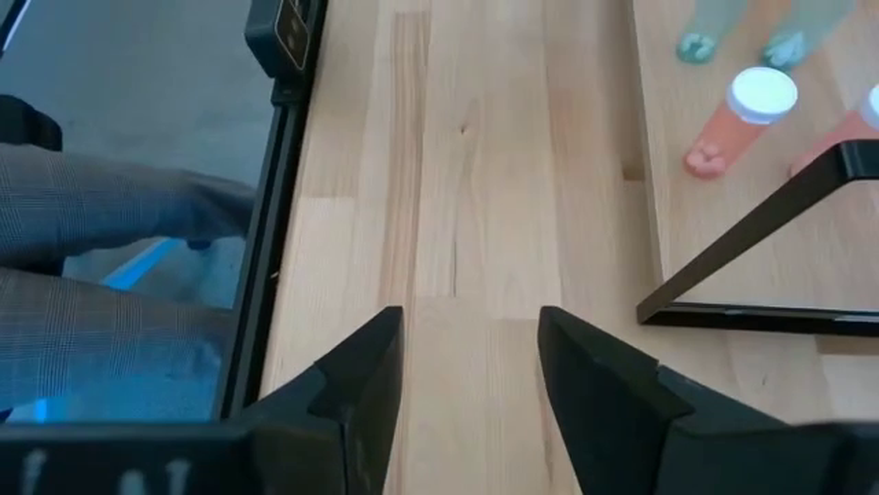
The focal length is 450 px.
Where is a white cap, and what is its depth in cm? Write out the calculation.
Pixel: (761, 94)
Opposite edges: (739, 73), (782, 115)
Apparent size = √((782 − 739)² + (115 − 73)²) = 60 px
Actual size ≈ 2.7 cm
Distance from the camera = focal length × actual size ÷ apparent size = 450 × 2.7 ÷ 60 = 20.2 cm
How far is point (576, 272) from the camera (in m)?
0.286
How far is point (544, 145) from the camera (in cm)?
32.3
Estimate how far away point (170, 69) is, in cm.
161.0
